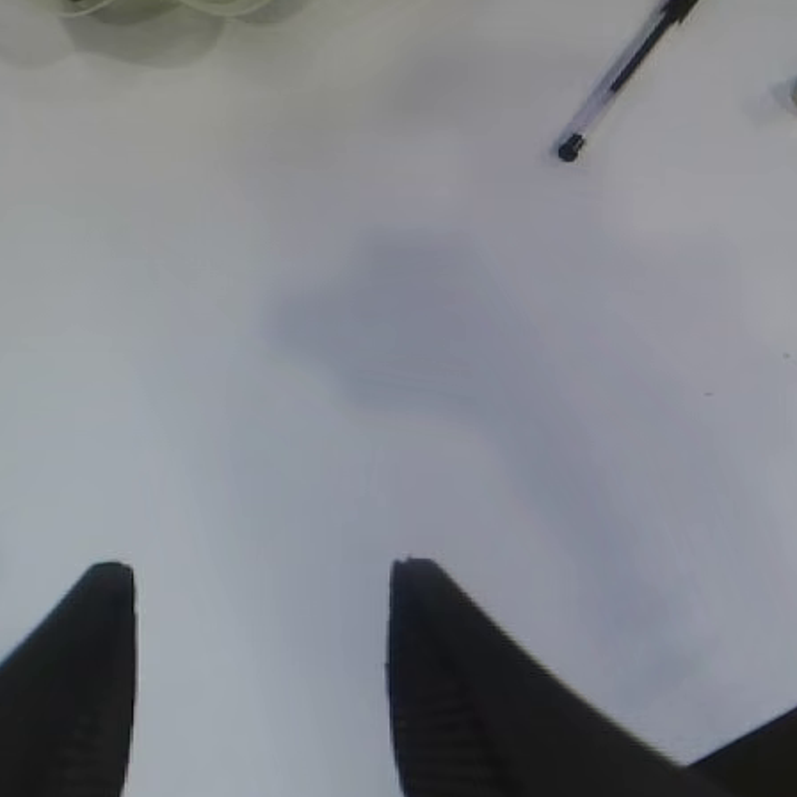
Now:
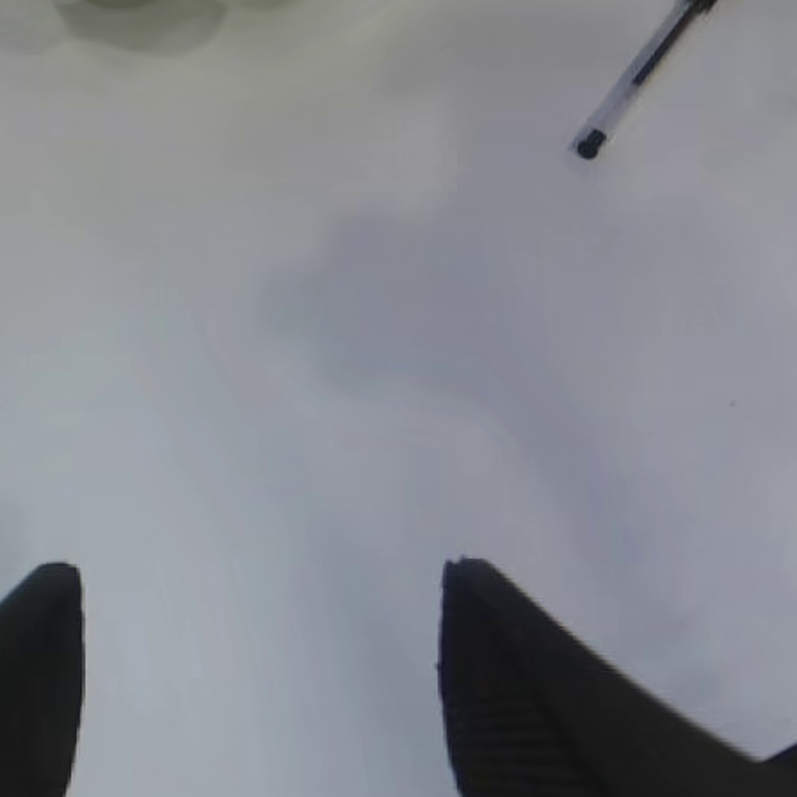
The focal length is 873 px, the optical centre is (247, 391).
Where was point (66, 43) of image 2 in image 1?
[71, 57]
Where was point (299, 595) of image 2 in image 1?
[296, 578]
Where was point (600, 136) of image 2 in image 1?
[580, 139]
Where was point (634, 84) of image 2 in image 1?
[611, 91]
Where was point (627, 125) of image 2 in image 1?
[605, 129]
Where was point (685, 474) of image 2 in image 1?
[665, 459]
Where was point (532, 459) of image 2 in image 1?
[518, 447]
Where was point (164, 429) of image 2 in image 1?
[165, 421]
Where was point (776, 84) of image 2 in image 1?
[747, 90]
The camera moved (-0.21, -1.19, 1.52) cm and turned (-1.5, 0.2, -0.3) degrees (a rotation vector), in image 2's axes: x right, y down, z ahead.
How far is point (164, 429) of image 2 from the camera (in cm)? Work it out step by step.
Match in image 1: (165, 421)
Lens distortion: small
Without the rotation = (165, 421) rotated by (1.5, -0.2, 0.3) degrees = (162, 398)
Shift in y = 398 − 429 = -31 px
Pixels from centre = 398 − 391 = 7 px
Depth = (focal length × move down − pixels from centre × move ahead) / shift = (873 × (-1.19) − 7 × 1.52) / (-31) = (-1038.87 − 10.64) / (-31) = -1049.51 / (-31) = 33.9 cm
